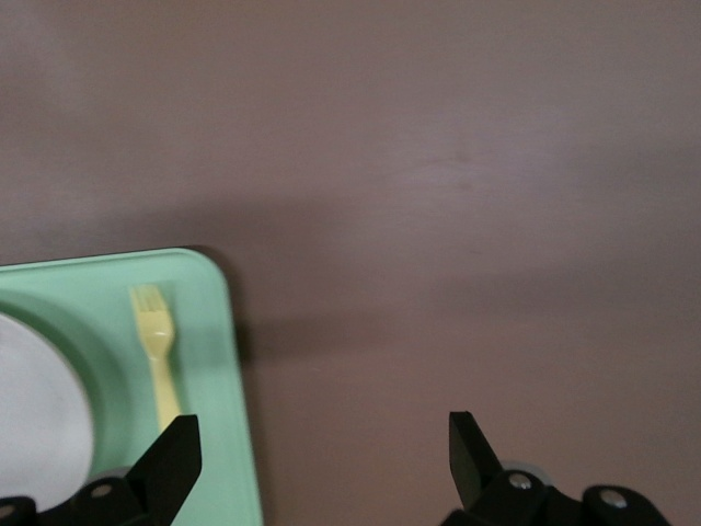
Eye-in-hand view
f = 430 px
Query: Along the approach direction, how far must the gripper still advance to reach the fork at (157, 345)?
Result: 6.2 in in the pointing direction.
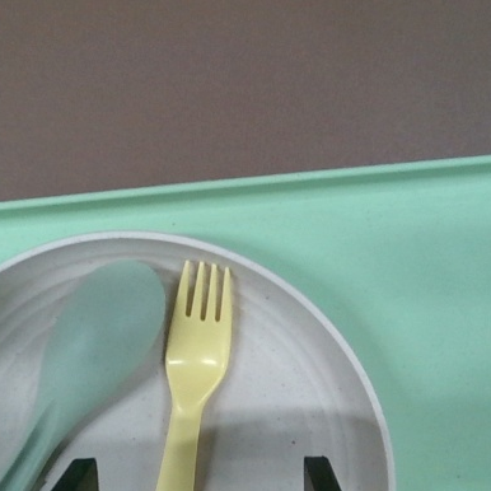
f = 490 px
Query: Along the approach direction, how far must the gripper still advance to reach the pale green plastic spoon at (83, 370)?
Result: 1.1 in in the pointing direction.
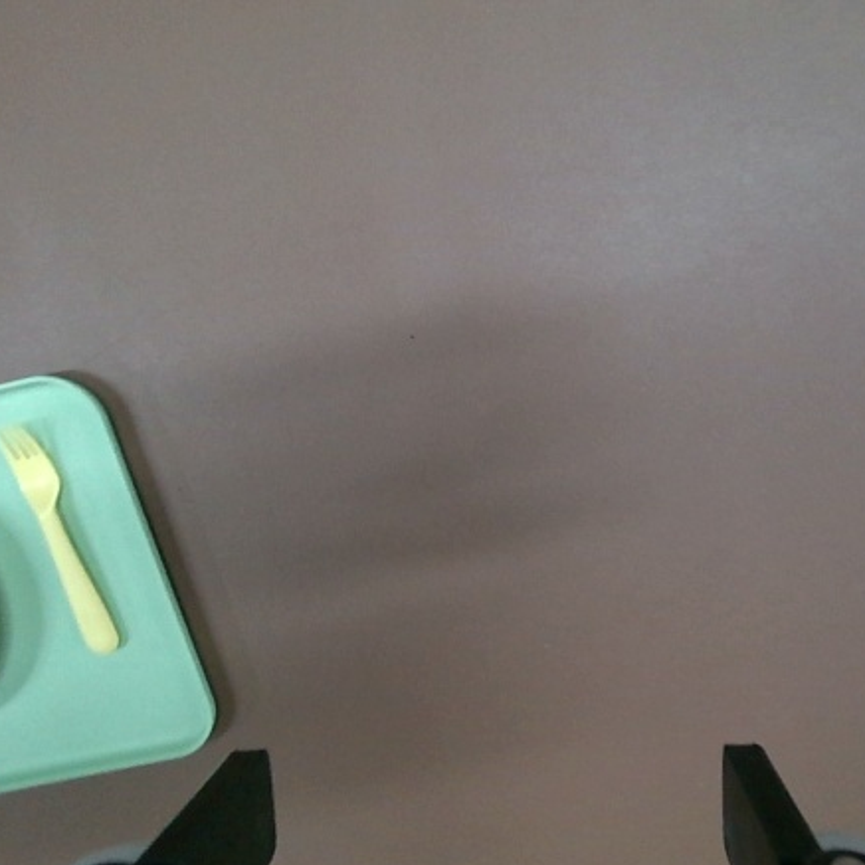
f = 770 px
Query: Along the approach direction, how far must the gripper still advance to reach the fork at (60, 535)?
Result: 12.7 in in the pointing direction.
